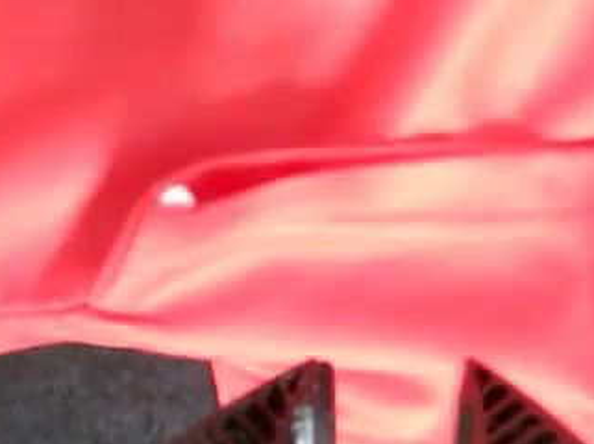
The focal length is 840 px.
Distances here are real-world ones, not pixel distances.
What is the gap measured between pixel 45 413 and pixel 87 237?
54mm

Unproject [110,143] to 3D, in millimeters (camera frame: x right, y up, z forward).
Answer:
(-39, 16, 180)

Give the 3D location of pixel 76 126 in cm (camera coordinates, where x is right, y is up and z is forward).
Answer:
(-4.5, 2.0, 17.9)

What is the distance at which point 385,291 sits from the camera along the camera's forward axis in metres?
0.18

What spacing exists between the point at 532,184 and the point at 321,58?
0.05 metres

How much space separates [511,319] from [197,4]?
0.308 ft

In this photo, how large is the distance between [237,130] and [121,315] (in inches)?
1.89

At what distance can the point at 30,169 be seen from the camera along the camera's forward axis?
0.18 meters

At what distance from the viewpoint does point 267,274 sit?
18.4 cm

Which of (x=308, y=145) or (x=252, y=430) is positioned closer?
(x=252, y=430)

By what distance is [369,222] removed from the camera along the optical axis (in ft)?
0.59

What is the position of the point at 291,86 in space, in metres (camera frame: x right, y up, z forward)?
(-0.001, 0.028, 0.177)

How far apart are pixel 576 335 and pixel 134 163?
0.338 feet

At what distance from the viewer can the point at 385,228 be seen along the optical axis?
18.0 cm

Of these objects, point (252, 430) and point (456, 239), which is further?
point (456, 239)

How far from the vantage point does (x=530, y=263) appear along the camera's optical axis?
0.600 ft

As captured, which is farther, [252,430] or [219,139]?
[219,139]

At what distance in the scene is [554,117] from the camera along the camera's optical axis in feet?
0.57

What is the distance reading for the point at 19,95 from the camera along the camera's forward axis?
180mm

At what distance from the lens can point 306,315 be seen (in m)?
0.18
